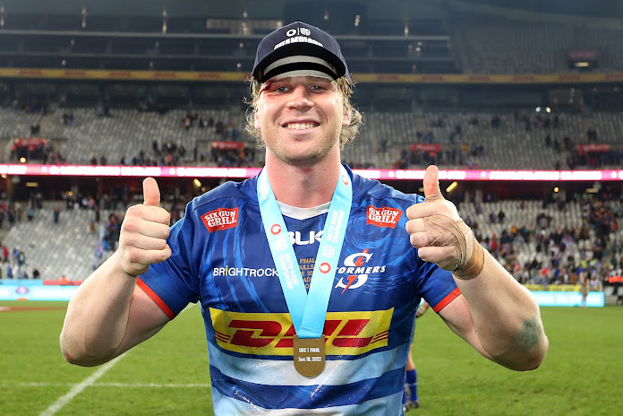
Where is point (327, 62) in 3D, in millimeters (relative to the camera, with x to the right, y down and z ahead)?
(63, -585, 2532)

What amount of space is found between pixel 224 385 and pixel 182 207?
36.6 m

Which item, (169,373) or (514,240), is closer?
(169,373)

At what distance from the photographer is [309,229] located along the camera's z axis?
256 centimetres

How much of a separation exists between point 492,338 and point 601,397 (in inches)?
265

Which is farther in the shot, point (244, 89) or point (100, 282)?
point (244, 89)

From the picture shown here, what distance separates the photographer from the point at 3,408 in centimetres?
713

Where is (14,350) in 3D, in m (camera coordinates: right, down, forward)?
(-5.38, 2.57, 11.36)

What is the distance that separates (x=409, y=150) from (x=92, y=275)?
1602 inches

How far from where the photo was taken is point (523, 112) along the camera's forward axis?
4665cm

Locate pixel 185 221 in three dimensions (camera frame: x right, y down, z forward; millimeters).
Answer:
(-520, 57, 2595)

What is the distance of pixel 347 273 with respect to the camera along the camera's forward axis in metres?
2.43

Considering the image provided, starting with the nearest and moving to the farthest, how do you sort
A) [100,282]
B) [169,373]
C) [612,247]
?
1. [100,282]
2. [169,373]
3. [612,247]

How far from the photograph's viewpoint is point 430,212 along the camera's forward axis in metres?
2.05

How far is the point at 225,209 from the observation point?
2.61 metres

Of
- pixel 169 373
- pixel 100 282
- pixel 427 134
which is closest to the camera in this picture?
pixel 100 282

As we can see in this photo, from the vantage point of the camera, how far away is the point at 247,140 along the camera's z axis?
4411 centimetres

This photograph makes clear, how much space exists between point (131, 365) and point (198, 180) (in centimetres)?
3233

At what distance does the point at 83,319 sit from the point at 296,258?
819 mm

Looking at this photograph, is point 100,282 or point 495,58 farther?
point 495,58

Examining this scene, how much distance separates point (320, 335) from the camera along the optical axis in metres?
2.32

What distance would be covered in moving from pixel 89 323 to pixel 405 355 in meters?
1.20

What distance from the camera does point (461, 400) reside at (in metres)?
7.76
